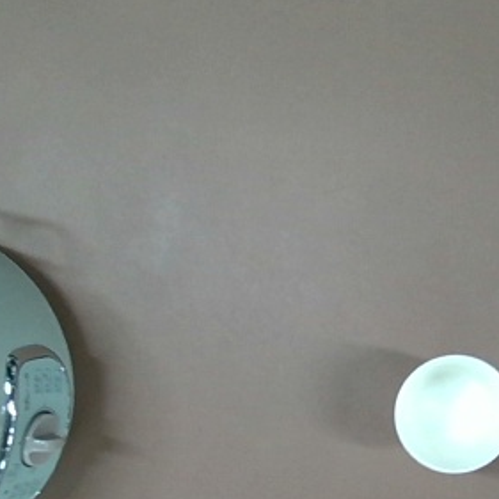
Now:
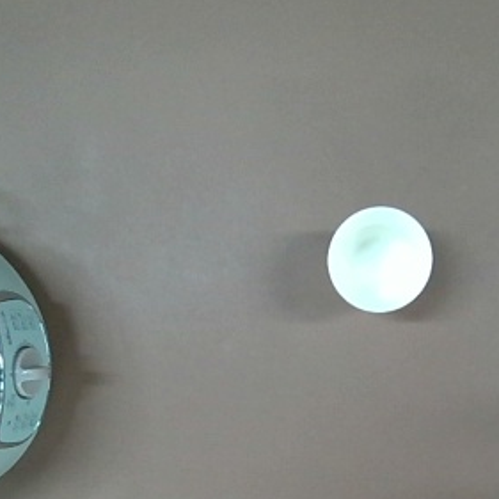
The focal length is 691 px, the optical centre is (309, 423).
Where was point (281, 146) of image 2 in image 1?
[374, 249]
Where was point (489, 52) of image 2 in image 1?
out of view
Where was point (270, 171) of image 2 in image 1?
[356, 273]
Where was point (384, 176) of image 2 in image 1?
[479, 308]
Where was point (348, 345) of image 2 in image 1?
[396, 480]
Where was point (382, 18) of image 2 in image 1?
out of view
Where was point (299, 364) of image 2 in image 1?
[337, 487]
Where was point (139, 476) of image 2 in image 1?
out of view
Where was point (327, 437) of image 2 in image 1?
out of view
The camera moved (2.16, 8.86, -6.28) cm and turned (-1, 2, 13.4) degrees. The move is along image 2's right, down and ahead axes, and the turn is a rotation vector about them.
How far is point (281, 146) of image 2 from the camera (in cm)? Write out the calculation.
Match in image 1: (374, 249)
Lens distortion: small
With the camera's turn undone = (374, 249) rotated by (1, -2, -13.4) degrees = (307, 229)
Parallax in y = 229 - 146 = 83 px
Pixels from centre = 229 - 423 = -194 px
Depth = (focal length · move down - pixels from centre · move ahead) / parallax = (691 · 8.86 - (-194) · (-6.28)) / 83 = (6122.26 - 1218.32) / 83 = 4903.94 / 83 = 59.1 cm
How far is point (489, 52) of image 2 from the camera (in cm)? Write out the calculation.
Match in image 1: out of view, so can't triangulate
Depth ≈ 56.2 cm
